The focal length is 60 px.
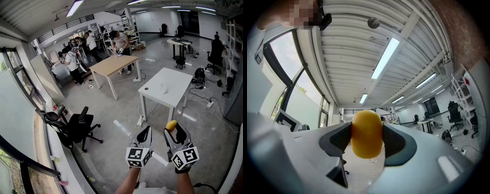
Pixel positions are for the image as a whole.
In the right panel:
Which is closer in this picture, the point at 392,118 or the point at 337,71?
the point at 337,71

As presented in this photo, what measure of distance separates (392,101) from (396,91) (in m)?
0.946

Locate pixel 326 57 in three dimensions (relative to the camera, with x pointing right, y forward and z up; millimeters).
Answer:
(-1021, 1060, 956)

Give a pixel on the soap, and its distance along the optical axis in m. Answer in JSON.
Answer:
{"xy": [366, 133], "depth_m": 0.078}

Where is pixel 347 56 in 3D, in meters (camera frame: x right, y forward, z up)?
(-0.494, 1.170, 0.952)

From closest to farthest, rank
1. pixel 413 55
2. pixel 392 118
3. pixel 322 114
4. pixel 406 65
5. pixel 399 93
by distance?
pixel 413 55 < pixel 406 65 < pixel 322 114 < pixel 399 93 < pixel 392 118

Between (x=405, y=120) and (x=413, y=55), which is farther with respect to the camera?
(x=405, y=120)

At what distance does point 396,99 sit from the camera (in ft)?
11.271

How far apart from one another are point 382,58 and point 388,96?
111.25 inches

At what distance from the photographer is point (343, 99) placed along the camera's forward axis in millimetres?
3193

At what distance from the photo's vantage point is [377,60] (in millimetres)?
1386

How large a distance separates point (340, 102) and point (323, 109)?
131.8cm

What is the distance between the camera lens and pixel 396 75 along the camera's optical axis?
1.950 m

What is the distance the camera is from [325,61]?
1141mm

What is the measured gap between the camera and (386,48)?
831 millimetres

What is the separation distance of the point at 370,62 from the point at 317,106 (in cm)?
233.2

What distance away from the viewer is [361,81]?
6.688 feet

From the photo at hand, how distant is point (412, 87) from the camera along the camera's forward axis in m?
2.782
